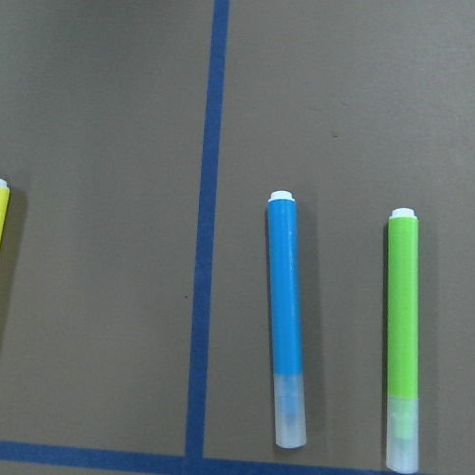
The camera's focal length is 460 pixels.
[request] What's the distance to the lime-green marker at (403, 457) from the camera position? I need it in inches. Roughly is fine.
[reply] 9 in
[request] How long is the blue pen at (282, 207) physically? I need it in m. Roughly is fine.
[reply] 0.14 m
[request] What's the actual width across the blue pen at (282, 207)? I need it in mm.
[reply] 15 mm
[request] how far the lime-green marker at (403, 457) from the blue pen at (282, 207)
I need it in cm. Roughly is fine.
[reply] 14 cm
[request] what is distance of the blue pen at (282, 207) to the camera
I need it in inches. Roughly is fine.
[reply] 10 in
